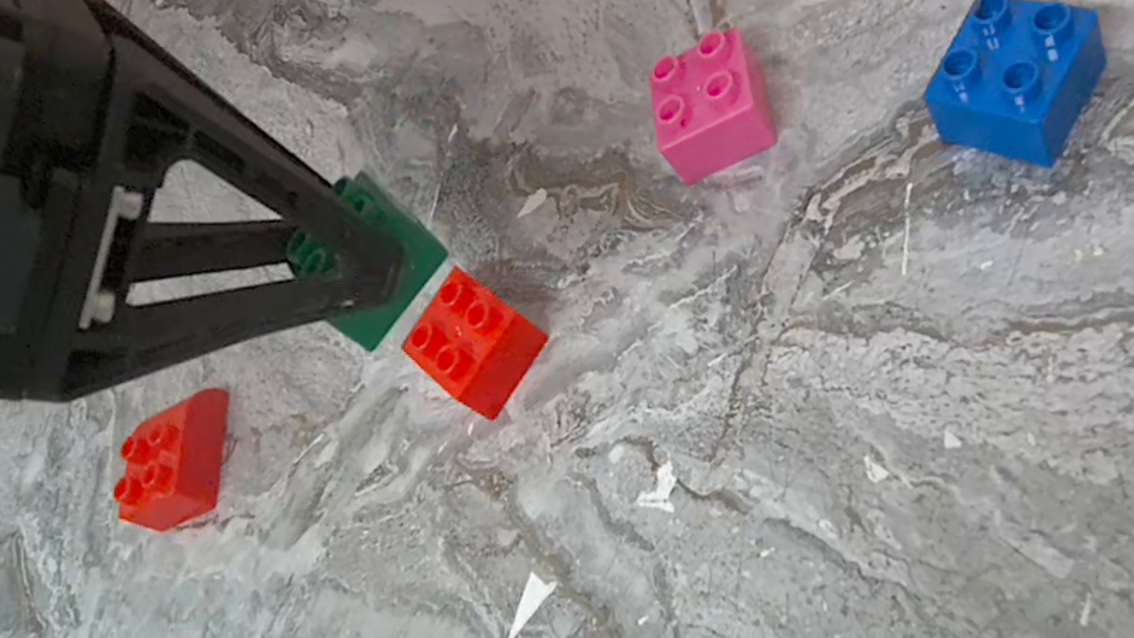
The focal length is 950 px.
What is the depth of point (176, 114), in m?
0.191
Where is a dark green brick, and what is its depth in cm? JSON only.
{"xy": [365, 196], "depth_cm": 24.7}
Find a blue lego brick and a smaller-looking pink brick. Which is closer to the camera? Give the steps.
Blue lego brick: at (1026, 60), depth ≈ 23.5 cm
Smaller-looking pink brick: at (715, 125), depth ≈ 28.7 cm
Comparison: 23.5 < 28.7
Answer: blue lego brick
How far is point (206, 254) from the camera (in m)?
0.219
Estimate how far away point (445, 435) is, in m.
0.322
